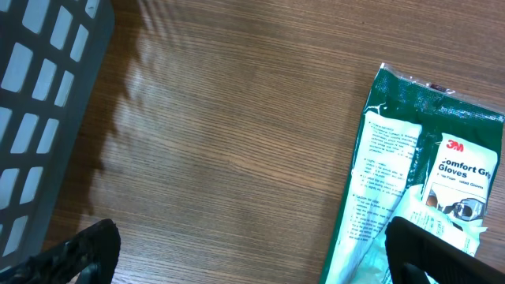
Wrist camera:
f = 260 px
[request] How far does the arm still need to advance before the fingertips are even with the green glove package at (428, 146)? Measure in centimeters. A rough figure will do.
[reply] About 14 centimeters along the axis.
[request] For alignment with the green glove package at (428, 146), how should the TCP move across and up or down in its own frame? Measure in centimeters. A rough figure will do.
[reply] It's 16 centimeters right and 3 centimeters down in the gripper's frame.
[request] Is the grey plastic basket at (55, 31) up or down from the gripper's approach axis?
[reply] Shift up.
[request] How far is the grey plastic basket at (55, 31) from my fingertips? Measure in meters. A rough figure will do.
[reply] That's about 0.18 meters.
